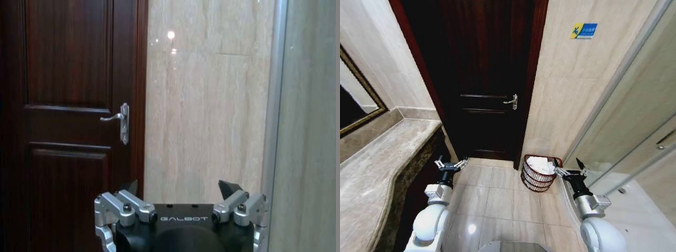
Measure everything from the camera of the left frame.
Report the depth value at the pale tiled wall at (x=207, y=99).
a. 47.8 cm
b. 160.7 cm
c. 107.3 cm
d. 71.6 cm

d

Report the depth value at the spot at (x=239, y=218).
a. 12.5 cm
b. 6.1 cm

a

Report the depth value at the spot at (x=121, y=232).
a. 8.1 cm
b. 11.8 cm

b

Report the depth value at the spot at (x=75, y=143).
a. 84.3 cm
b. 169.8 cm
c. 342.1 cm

a

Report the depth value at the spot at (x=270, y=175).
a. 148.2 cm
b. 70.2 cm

b

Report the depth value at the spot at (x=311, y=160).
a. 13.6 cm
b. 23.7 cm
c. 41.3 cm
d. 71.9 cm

d

